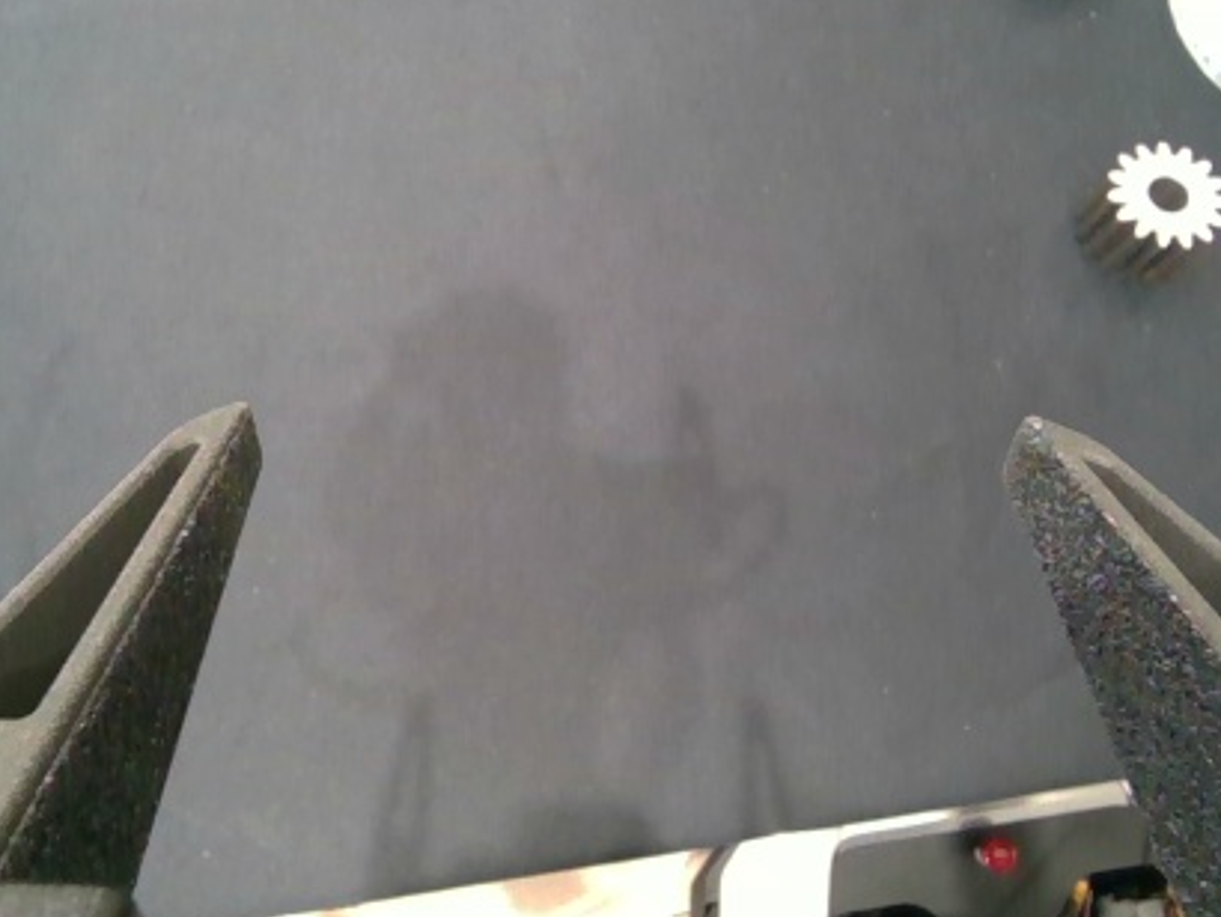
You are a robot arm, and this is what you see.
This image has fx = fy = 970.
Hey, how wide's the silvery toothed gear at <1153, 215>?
I'd put it at 1.4 inches.

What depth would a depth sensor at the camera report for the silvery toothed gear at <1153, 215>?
Its depth is about 13.1 inches.

